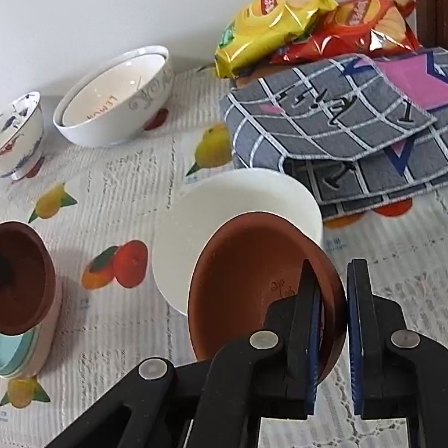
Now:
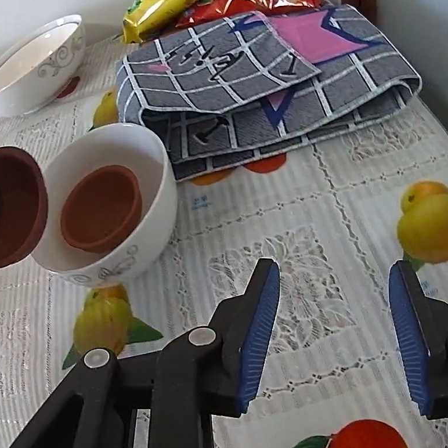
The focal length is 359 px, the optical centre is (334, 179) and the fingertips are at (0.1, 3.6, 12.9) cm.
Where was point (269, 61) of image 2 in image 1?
[384, 106]
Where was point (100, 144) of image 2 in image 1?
[237, 189]
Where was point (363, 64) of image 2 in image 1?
out of view
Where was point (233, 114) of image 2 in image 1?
[359, 160]
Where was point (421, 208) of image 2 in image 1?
out of view
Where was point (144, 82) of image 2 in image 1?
[268, 126]
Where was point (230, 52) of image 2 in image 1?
[344, 96]
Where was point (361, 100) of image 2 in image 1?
out of view
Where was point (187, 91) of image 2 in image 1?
[312, 136]
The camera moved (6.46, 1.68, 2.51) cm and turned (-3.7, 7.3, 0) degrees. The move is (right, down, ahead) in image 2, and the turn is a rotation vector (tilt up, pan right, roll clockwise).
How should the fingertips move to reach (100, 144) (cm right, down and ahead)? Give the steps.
In image 1: (237, 189)
Lens distortion: too large to triangulate
Depth by eye ≈ 22.9 cm
Right of the camera ≈ -17.7 cm
Down from the camera ≈ -2.6 cm
Offset = (right, down, depth) - fingertips = (-17.7, -2.6, 22.9) - (0.1, 3.6, 12.9) = (-17.8, -6.2, 10.0) cm
Would the fingertips close on that exact spot? no
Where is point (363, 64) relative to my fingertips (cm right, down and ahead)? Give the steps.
In image 1: out of view, so can't triangulate
Depth by eye ≈ 28.6 cm
Right of the camera ≈ 2.4 cm
Down from the camera ≈ -9.6 cm
Offset = (right, down, depth) - fingertips = (2.4, -9.6, 28.6) - (0.1, 3.6, 12.9) = (2.3, -13.2, 15.7) cm
Would the fingertips close on that exact spot? no
